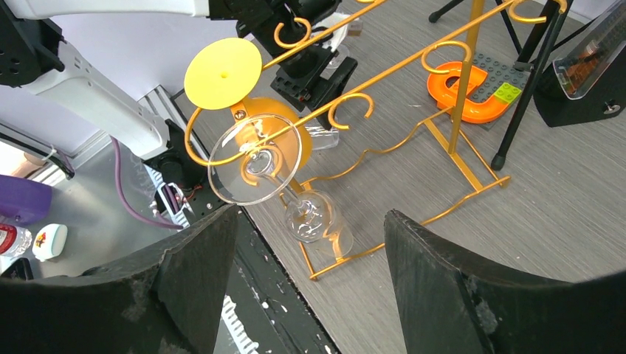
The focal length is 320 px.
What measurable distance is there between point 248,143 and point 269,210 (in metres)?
0.363

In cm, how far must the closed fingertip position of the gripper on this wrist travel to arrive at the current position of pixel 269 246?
44.2

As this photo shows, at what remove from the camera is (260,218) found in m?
0.595

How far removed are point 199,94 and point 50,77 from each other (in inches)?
8.58

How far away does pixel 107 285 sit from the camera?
57mm

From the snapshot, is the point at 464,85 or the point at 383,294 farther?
the point at 383,294

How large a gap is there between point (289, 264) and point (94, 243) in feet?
1.435

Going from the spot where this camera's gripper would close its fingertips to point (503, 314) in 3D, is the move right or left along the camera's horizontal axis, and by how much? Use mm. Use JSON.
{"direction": "right", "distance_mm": 36}

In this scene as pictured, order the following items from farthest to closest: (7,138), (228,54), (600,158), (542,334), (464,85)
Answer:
(7,138) → (600,158) → (464,85) → (228,54) → (542,334)

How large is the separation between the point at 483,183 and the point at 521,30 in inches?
13.08

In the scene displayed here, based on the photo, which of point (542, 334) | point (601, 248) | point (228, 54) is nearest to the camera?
point (542, 334)

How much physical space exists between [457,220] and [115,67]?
0.786 m

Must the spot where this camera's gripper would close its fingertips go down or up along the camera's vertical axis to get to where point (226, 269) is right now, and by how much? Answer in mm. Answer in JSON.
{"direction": "down", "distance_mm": 22}

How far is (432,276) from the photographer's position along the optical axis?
0.088 metres

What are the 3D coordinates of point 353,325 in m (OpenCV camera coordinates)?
(0.059, 0.225, 0.484)

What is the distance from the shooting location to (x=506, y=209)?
49.2 cm

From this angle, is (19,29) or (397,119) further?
(397,119)

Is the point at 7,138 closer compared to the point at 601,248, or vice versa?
the point at 601,248

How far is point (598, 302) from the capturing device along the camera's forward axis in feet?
0.135

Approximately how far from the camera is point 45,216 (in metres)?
0.735

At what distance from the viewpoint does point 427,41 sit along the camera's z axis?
657 millimetres

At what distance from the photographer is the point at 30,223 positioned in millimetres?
729

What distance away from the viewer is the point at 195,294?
98 mm

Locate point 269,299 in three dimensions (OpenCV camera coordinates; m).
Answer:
(-0.075, 0.202, 0.531)

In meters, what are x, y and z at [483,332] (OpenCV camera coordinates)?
(0.034, 0.031, 0.063)

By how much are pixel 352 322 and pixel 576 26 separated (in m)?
0.663

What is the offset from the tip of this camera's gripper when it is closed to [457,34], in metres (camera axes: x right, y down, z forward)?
(0.112, -0.126, 0.092)
